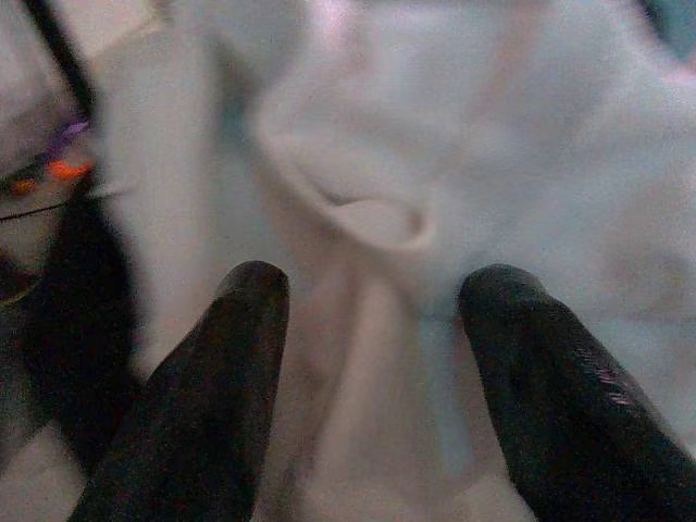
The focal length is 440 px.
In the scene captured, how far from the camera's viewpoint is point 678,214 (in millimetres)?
88

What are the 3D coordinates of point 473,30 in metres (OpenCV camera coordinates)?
(0.025, -0.047, 0.090)

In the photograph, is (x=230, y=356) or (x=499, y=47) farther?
(x=499, y=47)

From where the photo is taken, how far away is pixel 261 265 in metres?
0.090

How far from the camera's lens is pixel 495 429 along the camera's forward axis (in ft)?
0.272

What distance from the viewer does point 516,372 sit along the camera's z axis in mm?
72

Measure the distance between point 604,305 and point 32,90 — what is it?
114.5 cm

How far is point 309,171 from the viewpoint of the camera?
9.9cm

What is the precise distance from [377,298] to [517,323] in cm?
3.3

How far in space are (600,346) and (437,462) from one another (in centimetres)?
5.2

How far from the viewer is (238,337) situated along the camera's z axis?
6.9cm

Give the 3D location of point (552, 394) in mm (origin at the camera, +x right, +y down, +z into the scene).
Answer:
(29, 19, 65)

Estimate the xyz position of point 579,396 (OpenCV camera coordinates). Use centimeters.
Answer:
(3.1, 1.9, 6.1)

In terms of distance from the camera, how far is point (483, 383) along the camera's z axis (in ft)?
0.275

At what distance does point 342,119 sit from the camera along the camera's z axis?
97mm

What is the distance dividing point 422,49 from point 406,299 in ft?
0.176

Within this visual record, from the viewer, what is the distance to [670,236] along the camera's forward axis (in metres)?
0.088

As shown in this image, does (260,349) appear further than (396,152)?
No

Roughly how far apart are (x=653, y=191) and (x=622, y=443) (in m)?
0.059

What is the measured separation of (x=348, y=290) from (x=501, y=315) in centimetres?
3.6

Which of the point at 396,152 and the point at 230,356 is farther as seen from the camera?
the point at 396,152
